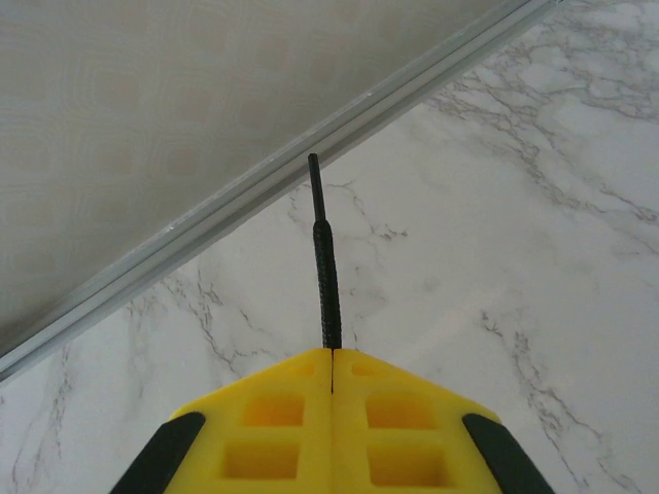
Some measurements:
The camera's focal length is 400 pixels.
> Estimate the camera's range to the metal frame rail at (248, 189). Don't guess: give not visible if it isn't shown.
300 mm.
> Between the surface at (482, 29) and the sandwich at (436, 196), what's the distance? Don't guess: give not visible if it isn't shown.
not visible
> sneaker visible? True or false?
False.
> Camera-wise, the surface at (281, 101) or the surface at (26, 63), which is closer?
The surface at (26, 63).
> Can you tell how far the surface at (298, 135) is from the camera?
328 mm.
